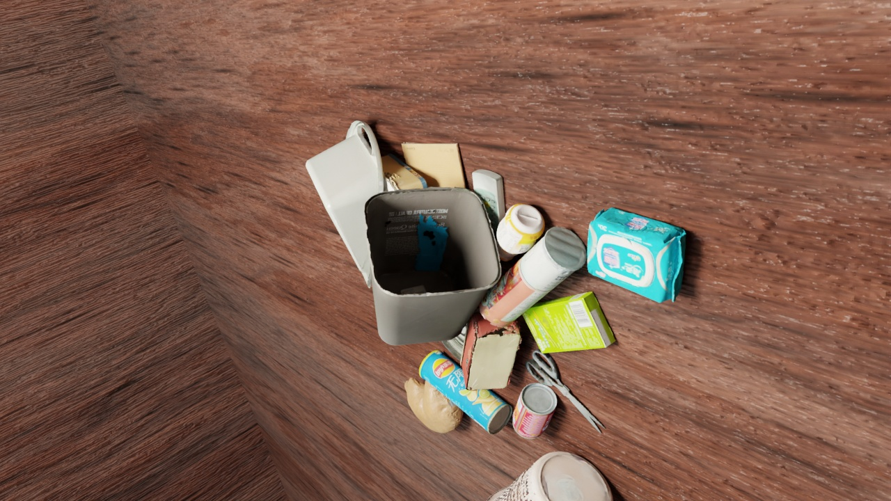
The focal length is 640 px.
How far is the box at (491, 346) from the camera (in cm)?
114.4
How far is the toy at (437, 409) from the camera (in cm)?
148.4
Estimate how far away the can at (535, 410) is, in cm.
115.9
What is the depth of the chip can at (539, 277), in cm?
99.2
